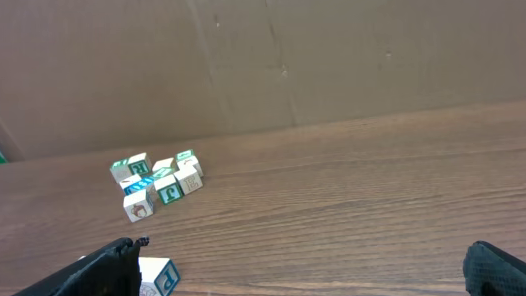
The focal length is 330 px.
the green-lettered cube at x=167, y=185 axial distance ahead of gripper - 33.4 cm
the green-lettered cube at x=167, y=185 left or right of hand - Left
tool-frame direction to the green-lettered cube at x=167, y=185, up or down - Down
